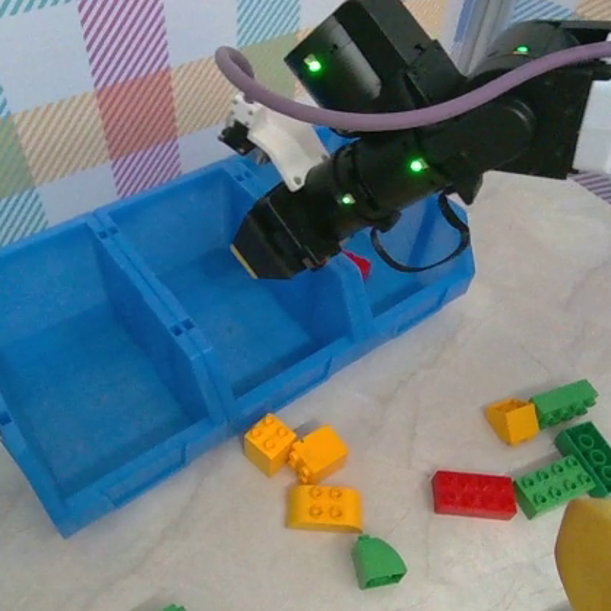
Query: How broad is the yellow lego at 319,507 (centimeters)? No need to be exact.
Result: 3 cm
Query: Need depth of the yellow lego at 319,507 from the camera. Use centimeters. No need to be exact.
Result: 47 cm
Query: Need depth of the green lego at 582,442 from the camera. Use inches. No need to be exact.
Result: 20 in
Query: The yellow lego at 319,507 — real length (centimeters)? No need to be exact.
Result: 6 cm
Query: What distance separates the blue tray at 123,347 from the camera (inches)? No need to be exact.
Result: 23 in
